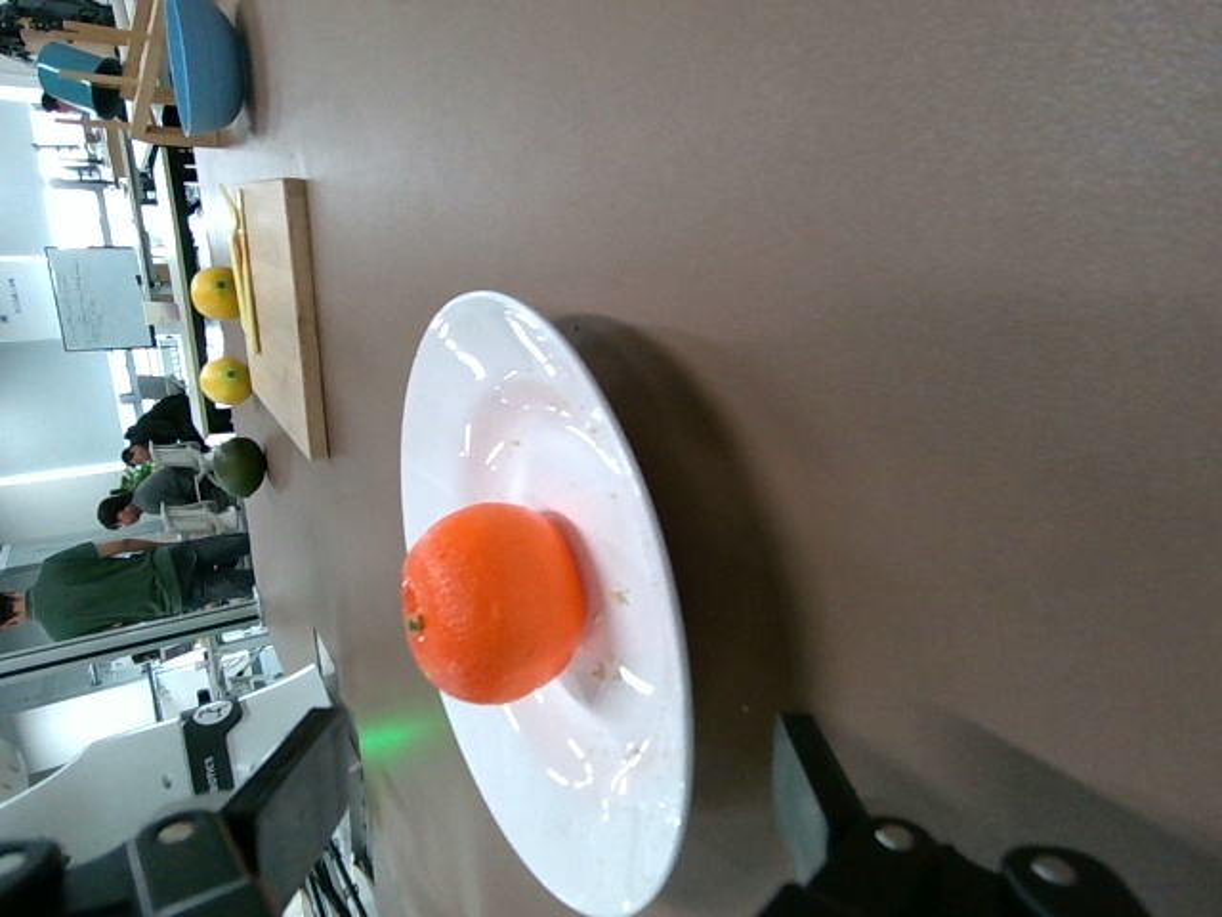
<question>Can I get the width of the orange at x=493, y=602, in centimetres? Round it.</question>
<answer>~7 centimeters.</answer>
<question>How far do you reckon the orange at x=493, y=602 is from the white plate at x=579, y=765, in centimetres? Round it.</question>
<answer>~8 centimeters.</answer>
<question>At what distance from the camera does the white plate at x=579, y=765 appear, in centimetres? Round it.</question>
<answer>~29 centimeters.</answer>
